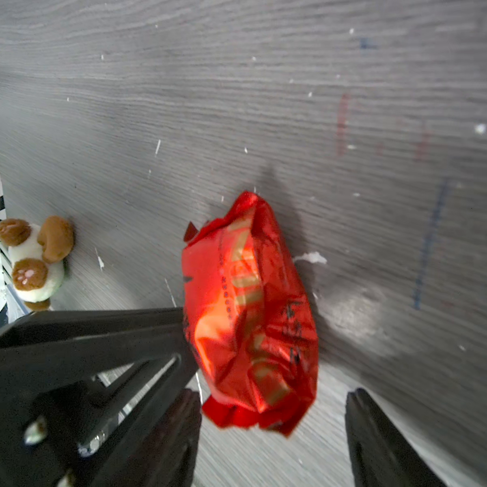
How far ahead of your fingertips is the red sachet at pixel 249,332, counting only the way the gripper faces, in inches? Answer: 0.4 inches
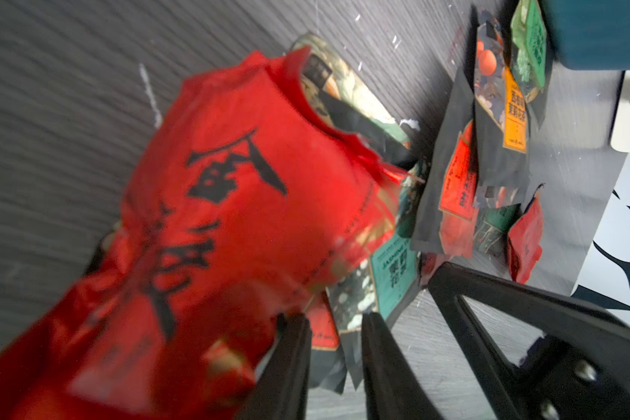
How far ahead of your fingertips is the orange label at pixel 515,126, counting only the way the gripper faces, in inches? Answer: 3.3 inches
